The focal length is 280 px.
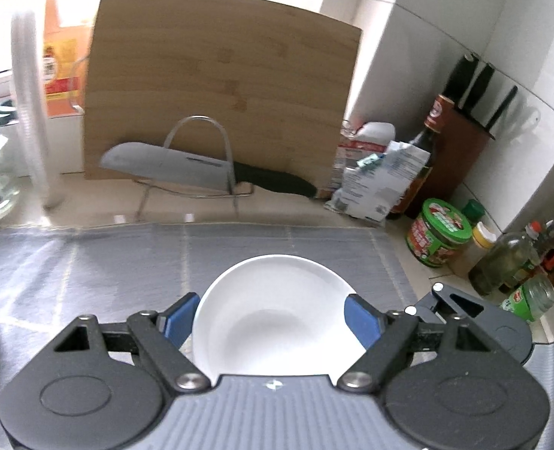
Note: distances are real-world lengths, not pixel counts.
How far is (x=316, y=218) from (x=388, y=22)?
33.9 cm

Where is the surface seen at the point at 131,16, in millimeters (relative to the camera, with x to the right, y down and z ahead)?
(-165, -239, 226)

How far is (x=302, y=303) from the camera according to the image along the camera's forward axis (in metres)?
0.172

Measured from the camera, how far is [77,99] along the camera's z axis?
300 millimetres

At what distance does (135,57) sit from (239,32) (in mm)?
124

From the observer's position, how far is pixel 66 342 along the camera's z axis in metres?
0.069

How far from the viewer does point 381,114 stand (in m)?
0.442

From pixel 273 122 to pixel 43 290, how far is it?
35.1 centimetres

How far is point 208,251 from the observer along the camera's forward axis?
0.343 m

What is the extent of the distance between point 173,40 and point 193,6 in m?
0.049

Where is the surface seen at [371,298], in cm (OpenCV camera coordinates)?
(12.4, 9.7, 35.0)

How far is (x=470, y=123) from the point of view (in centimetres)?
36.7

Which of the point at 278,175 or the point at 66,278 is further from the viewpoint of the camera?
the point at 278,175

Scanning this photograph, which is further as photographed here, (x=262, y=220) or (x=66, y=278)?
(x=262, y=220)

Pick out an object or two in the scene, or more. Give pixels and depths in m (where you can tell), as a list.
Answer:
- wire stand (228, 149)
- upright wooden cutting board (217, 90): 0.303 m
- grey mat (88, 257): 0.292 m
- white bowl (273, 317)

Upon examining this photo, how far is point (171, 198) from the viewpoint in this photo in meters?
0.388

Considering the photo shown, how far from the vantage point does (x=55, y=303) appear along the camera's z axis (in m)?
0.237

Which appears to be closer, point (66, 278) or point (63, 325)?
point (63, 325)
